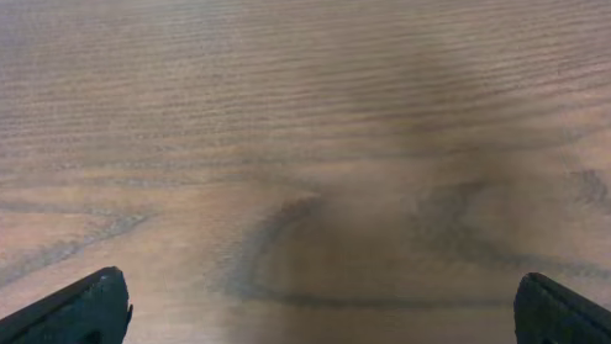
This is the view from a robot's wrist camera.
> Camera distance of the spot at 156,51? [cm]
22.9 centimeters.
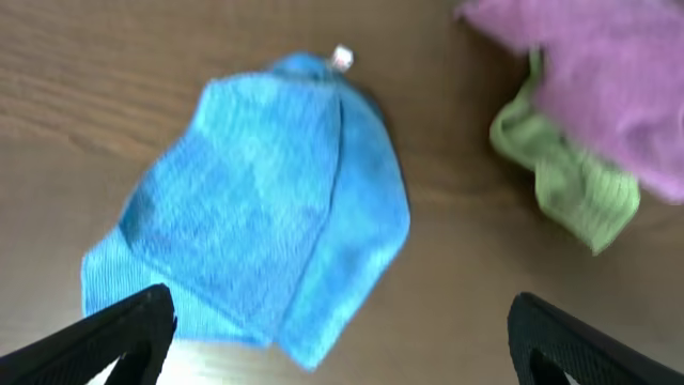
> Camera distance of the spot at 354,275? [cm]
26.8 centimeters.
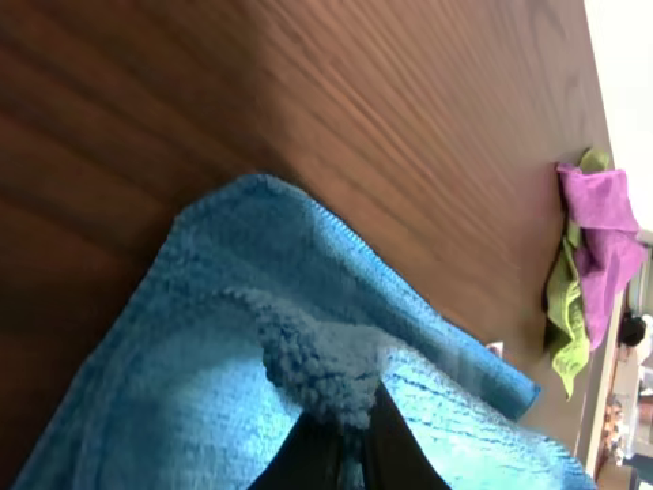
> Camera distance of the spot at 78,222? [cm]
9.2 centimeters.
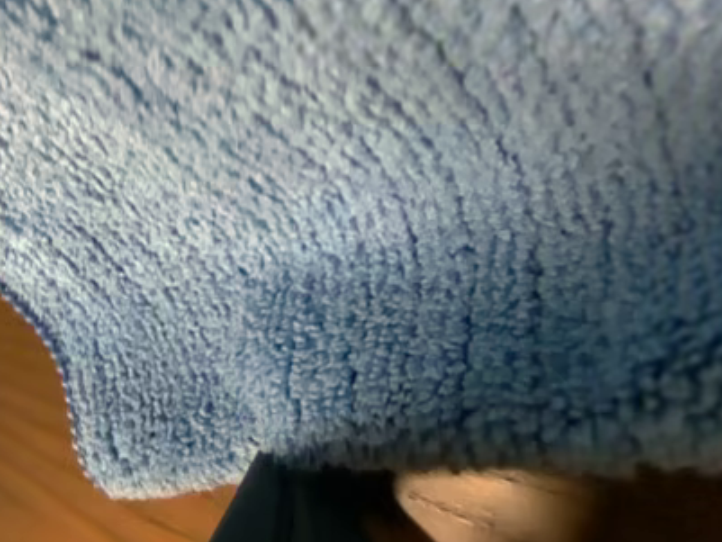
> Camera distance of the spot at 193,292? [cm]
10.5 centimeters.
